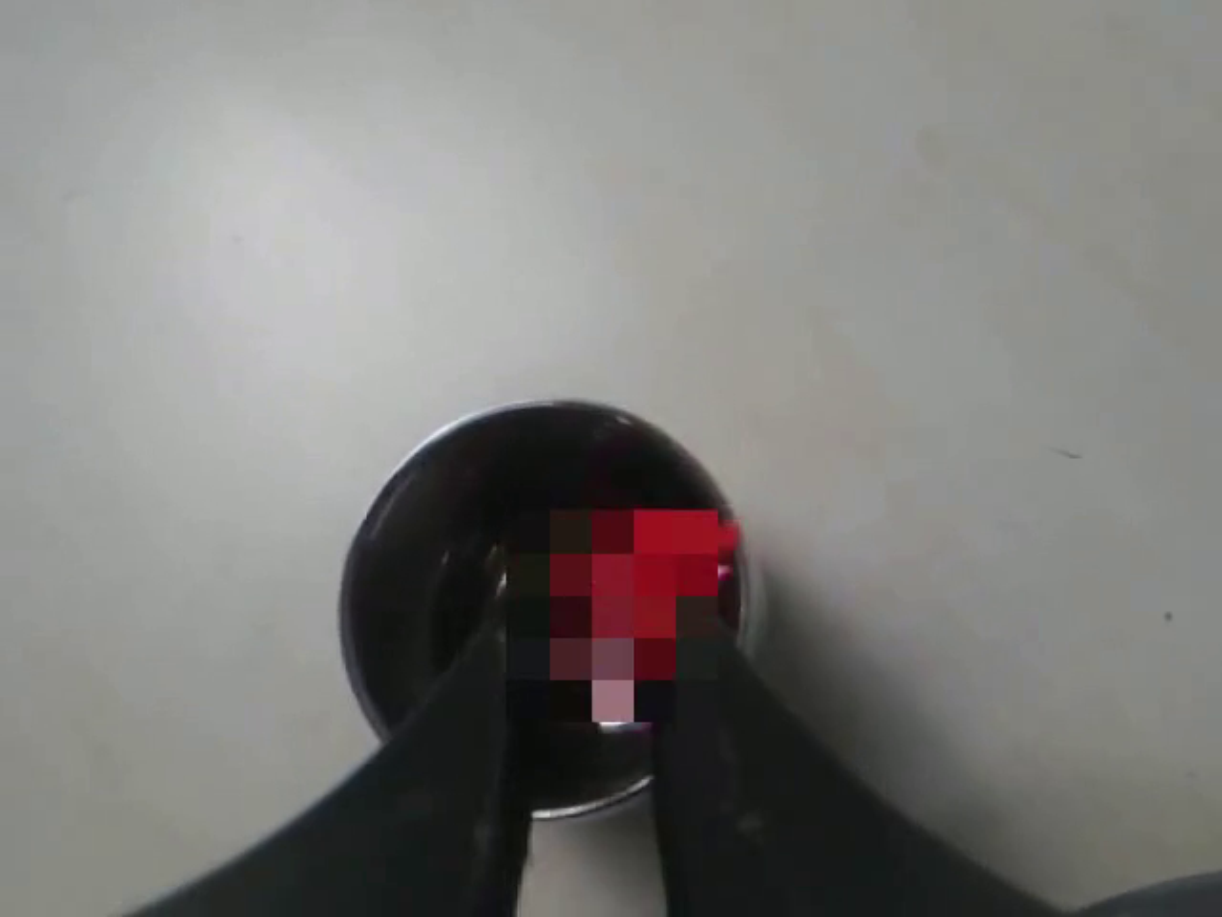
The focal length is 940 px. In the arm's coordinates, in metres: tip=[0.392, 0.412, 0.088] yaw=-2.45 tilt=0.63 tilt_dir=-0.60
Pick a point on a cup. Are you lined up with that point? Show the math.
Cup: at (388, 575)
Where the gripper would land if it went straight down: (683, 667)
Gap right in the image: about -0.046 m
Gap up in the image: about 0.016 m
Image right, in the arm's axes = (cos(yaw), sin(yaw)) = (cos(-2.45), sin(-2.45)) = (-0.770, -0.638)
Image up, in the arm's axes = (-sin(yaw), cos(yaw)) = (0.638, -0.770)
Move = gap right * image right + gap up * image up = -0.046 * (-0.770, -0.638) + 0.016 * (0.638, -0.770) = (0.046, 0.017) m
New position = tip + move = (0.392, 0.412) + (0.046, 0.017) = (0.438, 0.429) m
Length of the move = sqrt(0.046^2 + 0.017^2) = 0.049 m
Lined up (within 0.02 m)? 0.049 >= 0.02, so no
